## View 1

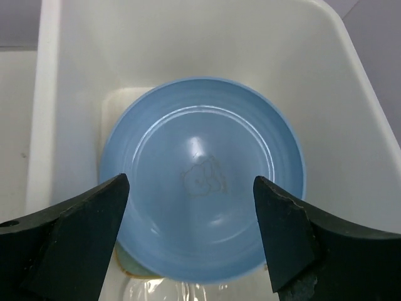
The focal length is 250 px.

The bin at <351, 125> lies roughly 20.1 centimetres from the fingertips.
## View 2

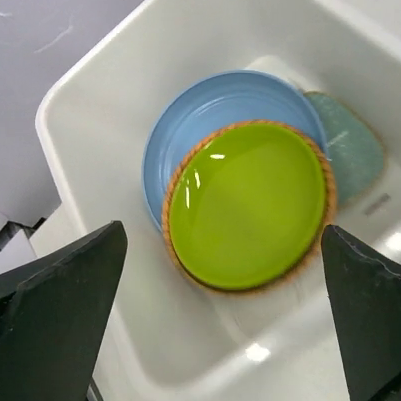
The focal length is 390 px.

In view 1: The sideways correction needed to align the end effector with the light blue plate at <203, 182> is 0.9 centimetres to the right.
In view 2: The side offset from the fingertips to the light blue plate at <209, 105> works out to 2.7 centimetres to the left.
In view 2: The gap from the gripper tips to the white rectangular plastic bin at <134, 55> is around 32.5 centimetres.
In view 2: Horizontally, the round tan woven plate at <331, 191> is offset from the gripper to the right.
